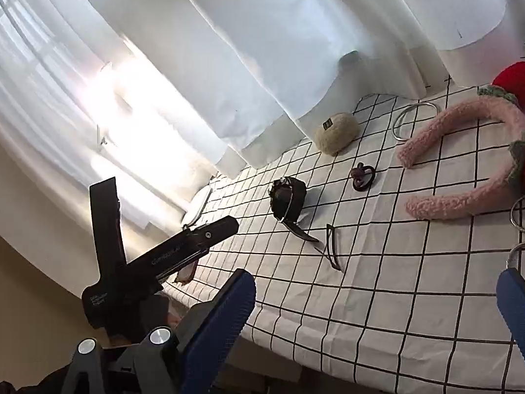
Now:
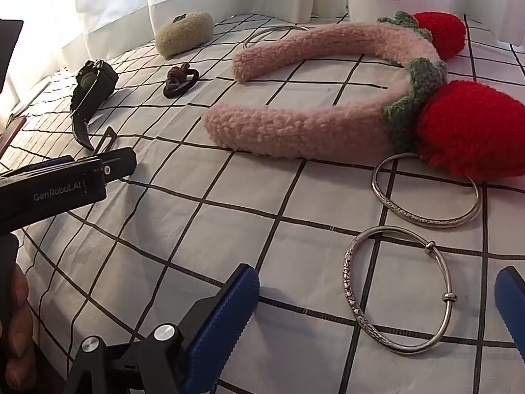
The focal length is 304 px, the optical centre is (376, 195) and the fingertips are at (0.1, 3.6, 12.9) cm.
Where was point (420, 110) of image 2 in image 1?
[524, 170]
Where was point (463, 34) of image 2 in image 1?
out of view
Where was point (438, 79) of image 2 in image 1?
out of view
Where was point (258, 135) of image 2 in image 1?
[444, 212]
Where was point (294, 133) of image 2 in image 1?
[463, 207]
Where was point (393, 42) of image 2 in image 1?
[494, 110]
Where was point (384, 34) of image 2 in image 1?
[486, 105]
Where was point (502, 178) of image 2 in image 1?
out of view
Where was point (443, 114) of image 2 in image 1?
out of view
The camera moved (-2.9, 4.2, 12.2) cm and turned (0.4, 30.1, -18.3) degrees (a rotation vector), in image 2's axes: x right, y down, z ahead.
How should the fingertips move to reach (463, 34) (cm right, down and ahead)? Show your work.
In image 1: out of view, so can't triangulate
Depth ~ 22.2 cm
Right of the camera ~ 7.4 cm
Down from the camera ~ -13.5 cm
Offset = (right, down, depth) - fingertips = (7.4, -13.5, 22.2) - (0.1, 3.6, 12.9) = (7.3, -17.1, 9.3) cm
Between the fingers? no
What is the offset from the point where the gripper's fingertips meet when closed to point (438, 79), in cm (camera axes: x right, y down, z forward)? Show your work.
In image 1: out of view, so can't triangulate
Depth ~ 14.4 cm
Right of the camera ~ 3.2 cm
Down from the camera ~ -5.9 cm
Offset = (right, down, depth) - fingertips = (3.2, -5.9, 14.4) - (0.1, 3.6, 12.9) = (3.1, -9.5, 1.5) cm
Between the fingers? no
